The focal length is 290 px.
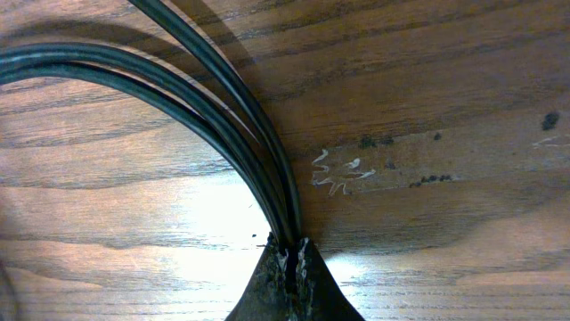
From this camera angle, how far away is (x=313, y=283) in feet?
0.22

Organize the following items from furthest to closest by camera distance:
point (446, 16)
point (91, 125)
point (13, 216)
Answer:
point (13, 216), point (91, 125), point (446, 16)

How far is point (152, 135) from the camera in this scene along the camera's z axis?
0.292 ft

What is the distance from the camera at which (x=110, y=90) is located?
86 mm

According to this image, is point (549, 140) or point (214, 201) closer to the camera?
point (549, 140)

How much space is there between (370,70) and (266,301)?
60 millimetres

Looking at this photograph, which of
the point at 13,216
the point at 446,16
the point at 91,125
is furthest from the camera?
the point at 13,216

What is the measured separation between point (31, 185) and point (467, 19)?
0.480 ft

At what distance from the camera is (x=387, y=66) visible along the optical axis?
0.07m

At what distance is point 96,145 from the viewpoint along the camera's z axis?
9.4 centimetres

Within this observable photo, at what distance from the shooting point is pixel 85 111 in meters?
0.09

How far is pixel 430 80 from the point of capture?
7.1 centimetres

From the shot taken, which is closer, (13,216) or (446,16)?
(446,16)

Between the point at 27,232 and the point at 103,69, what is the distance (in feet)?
0.27

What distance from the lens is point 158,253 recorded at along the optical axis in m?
0.11

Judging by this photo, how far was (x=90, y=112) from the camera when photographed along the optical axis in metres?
0.09

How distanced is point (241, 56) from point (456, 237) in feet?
0.27

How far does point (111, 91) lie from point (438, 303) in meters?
0.12

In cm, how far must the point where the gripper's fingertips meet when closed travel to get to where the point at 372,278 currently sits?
3.1

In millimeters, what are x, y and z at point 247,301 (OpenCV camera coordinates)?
(-8, 31, 62)

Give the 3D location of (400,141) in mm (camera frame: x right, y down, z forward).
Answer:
(32, -5, 77)

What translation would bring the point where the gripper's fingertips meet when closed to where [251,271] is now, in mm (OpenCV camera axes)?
(-11, 6, 9)

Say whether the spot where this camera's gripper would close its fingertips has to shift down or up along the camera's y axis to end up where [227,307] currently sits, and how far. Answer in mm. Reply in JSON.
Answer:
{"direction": "down", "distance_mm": 23}

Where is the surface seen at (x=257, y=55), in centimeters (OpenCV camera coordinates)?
(-0.6, -2.7, 7.5)

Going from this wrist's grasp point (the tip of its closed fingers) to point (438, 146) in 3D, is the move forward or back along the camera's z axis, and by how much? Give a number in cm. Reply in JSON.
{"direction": "back", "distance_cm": 1.9}

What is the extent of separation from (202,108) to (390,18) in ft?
0.17
